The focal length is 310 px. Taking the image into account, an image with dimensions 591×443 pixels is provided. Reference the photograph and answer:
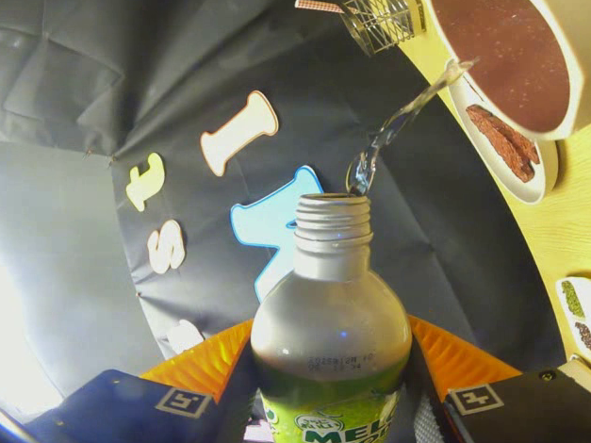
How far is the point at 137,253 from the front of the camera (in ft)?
3.62

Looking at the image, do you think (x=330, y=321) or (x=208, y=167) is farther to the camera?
(x=208, y=167)

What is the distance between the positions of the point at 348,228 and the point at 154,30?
0.98 meters

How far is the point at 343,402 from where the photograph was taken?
96 millimetres

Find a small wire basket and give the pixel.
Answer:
(383, 16)

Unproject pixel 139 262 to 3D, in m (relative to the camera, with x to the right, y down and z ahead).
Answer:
(-0.604, 0.191, 1.085)

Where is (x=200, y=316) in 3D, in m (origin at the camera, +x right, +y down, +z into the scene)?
(-0.292, 0.330, 0.867)

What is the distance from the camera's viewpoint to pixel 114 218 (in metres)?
1.32

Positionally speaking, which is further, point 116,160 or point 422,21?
point 116,160

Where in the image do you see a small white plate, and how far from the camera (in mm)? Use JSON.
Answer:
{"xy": [522, 180], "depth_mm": 252}

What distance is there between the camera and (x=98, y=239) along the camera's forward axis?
123.1cm

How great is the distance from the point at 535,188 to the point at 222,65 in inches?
37.49

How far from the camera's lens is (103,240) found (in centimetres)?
124.9

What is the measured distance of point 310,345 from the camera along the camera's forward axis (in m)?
0.10

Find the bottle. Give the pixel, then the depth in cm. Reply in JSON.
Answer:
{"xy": [332, 343], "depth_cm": 9.4}

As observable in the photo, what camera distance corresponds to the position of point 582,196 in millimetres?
174

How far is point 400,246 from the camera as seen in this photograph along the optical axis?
0.56 meters

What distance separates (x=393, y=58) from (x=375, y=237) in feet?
1.50

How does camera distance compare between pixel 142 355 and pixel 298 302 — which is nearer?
pixel 298 302

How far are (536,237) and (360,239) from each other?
36.2 centimetres
